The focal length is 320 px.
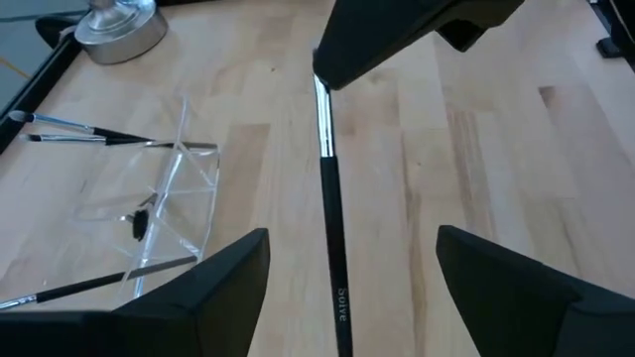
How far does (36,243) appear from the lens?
318 mm

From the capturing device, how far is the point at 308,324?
0.239 meters

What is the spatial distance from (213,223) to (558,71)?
386mm

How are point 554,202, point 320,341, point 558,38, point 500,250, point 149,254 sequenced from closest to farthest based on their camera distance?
point 500,250 < point 320,341 < point 554,202 < point 149,254 < point 558,38

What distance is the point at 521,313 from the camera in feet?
0.223

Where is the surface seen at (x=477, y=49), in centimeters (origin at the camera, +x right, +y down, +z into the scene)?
(18.5, -15.6, 37.5)

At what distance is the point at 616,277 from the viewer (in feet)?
0.736

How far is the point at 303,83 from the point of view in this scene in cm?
38.6

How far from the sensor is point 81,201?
0.339 m

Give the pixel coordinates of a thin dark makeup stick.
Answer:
[329, 228]

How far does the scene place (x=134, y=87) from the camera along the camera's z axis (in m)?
0.436

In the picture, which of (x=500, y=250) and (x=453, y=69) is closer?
(x=500, y=250)

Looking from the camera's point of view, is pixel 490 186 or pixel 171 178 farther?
pixel 171 178

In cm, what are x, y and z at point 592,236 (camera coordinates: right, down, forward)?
(20.7, 4.2, 24.1)

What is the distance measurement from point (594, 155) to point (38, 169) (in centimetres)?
58.4

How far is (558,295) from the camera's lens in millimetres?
60

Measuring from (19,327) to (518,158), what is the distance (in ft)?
1.087

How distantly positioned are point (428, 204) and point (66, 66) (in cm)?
56.2
